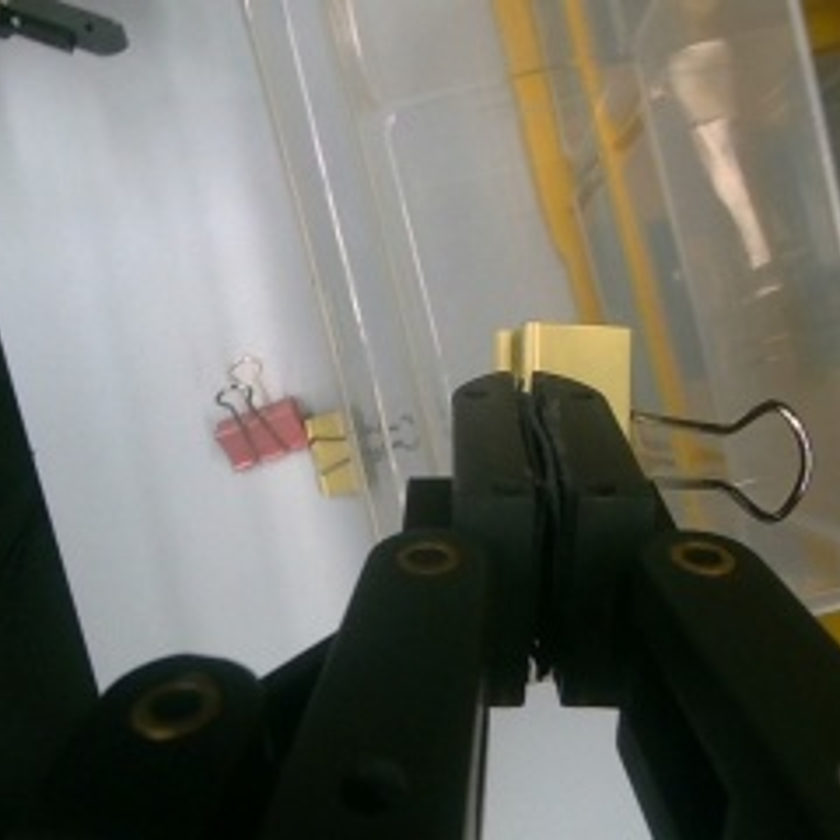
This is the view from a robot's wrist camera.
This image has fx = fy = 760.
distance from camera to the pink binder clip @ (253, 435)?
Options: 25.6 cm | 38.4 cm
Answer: 38.4 cm
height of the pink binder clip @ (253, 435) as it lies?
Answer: 2.0 cm
